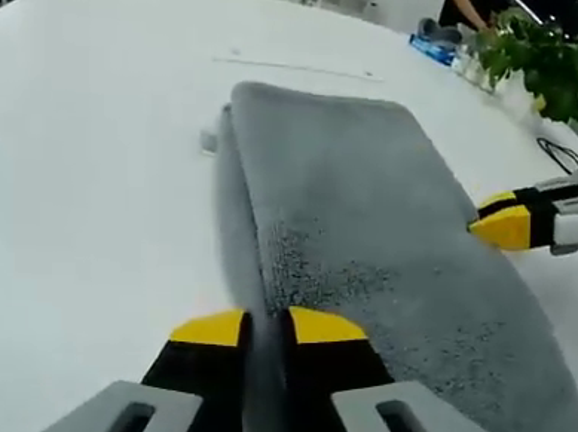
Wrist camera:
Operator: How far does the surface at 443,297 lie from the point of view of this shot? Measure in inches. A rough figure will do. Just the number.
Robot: 6
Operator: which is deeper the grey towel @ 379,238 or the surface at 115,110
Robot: surface at 115,110
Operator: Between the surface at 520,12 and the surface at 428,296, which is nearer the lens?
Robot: surface at 428,296
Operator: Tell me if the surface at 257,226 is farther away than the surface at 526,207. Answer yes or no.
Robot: No.
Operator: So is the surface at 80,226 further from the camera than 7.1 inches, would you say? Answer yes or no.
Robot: No.
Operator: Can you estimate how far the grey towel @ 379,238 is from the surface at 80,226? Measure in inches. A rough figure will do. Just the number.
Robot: 6
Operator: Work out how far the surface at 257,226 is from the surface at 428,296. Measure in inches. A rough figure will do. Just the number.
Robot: 4
